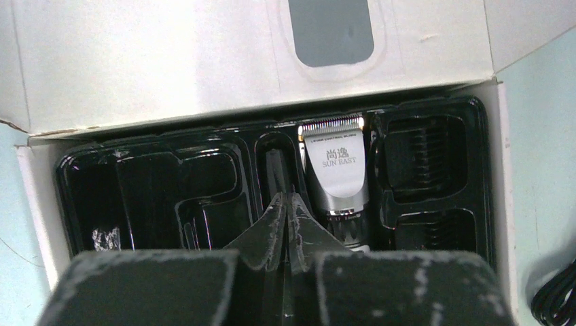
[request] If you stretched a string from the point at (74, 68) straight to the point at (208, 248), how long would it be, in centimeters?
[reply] My estimate is 13.4 centimeters.
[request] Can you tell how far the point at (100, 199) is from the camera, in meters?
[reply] Roughly 0.177 meters from the viewpoint.
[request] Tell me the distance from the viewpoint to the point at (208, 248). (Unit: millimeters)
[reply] About 205 millimeters from the camera.
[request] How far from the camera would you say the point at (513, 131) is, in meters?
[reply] Approximately 0.240 meters.
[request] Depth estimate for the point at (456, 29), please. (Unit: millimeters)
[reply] About 167 millimeters from the camera.
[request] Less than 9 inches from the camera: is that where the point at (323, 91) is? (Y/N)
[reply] Y
